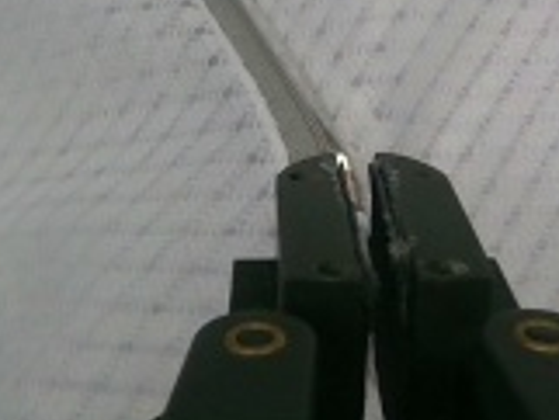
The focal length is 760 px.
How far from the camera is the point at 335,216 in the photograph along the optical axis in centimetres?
8.9

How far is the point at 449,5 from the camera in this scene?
159 mm

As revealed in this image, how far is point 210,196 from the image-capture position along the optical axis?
5.84 inches

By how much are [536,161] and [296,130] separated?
46 millimetres

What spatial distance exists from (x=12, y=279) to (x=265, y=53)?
0.072 m

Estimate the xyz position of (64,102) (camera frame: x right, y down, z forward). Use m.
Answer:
(-0.049, -0.025, 0.175)

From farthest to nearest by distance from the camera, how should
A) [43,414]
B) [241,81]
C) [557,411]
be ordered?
[241,81] > [43,414] > [557,411]

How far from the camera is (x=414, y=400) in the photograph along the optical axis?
76 mm

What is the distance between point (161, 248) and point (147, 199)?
0.045 ft

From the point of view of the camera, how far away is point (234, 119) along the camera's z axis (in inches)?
6.13

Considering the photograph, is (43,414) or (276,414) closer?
(276,414)

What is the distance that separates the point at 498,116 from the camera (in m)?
0.145

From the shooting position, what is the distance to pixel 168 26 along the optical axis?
17.2 cm

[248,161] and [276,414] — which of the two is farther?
[248,161]

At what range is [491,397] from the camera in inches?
2.59

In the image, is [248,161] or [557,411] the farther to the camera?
[248,161]

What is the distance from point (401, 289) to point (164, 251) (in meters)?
0.076

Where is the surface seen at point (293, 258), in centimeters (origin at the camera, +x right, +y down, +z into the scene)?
(0.2, 0.5, 8.0)

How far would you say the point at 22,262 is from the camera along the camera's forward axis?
0.159 m

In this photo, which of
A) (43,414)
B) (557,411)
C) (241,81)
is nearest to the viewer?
(557,411)

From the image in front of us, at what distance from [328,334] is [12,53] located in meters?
0.141

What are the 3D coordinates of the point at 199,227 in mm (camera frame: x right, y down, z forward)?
(-15, 3, 145)

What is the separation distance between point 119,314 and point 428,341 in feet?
0.261
